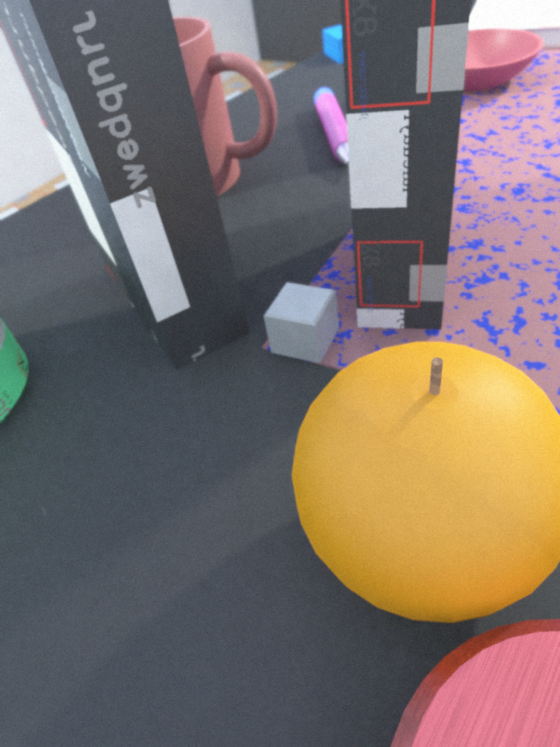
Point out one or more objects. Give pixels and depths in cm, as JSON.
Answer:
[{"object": "block", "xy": [302, 322], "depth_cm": 22.5}]

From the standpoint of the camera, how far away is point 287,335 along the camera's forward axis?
0.234m

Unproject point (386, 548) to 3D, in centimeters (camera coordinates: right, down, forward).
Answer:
(2.4, 4.0, 12.3)

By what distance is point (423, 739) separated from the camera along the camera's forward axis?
112mm

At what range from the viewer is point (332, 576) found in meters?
0.174

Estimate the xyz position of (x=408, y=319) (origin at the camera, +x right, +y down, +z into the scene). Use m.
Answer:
(0.057, -0.024, 0.242)

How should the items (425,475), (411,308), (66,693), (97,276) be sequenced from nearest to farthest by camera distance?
(425,475) → (66,693) → (411,308) → (97,276)

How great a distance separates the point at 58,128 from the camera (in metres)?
0.216

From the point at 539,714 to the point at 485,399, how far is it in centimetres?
6.6

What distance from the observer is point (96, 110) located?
6.77 inches

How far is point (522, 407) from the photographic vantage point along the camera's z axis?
128 millimetres

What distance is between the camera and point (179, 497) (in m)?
0.203

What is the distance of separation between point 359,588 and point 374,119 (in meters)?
0.147

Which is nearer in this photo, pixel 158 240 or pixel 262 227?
pixel 158 240

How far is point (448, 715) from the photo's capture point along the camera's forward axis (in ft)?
0.375

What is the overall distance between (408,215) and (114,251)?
0.128m

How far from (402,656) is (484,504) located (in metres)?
0.065

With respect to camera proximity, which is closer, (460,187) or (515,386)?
(515,386)
